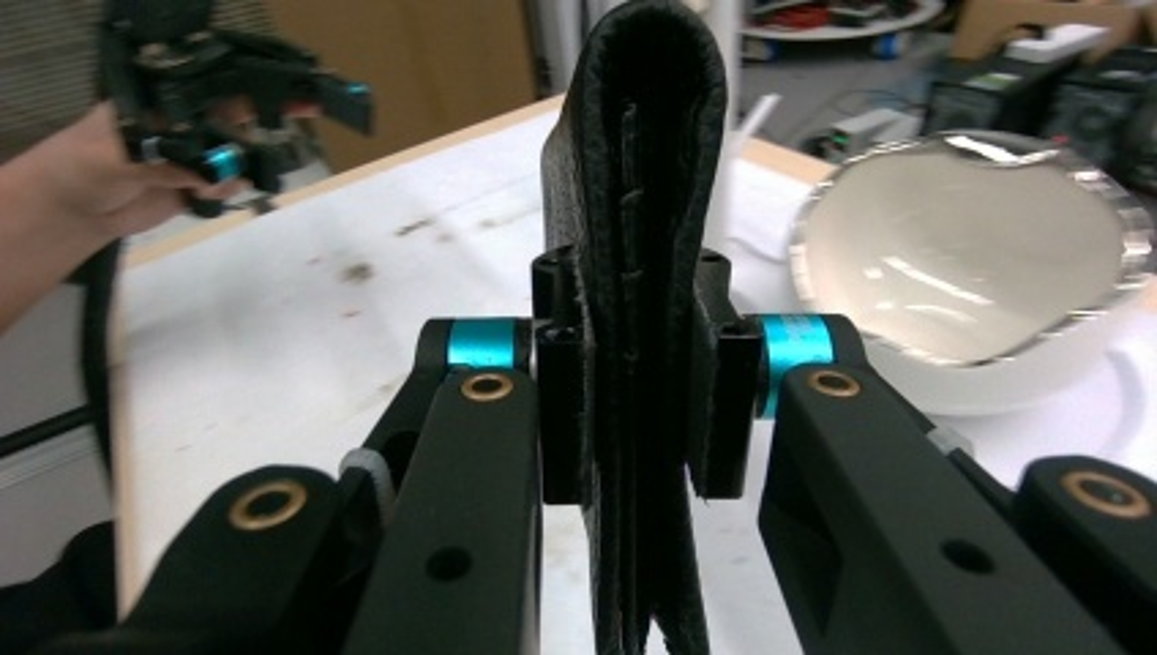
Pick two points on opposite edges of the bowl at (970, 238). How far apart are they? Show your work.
Actual size: about 12.9 cm
Edges: (862, 156), (1092, 362)
Size in pixels = sqrt((1092 - 862)^2 + (362 - 156)^2) = 309 px
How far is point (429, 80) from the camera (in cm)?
195.7
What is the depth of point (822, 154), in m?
1.860
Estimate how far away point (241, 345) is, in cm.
41.4
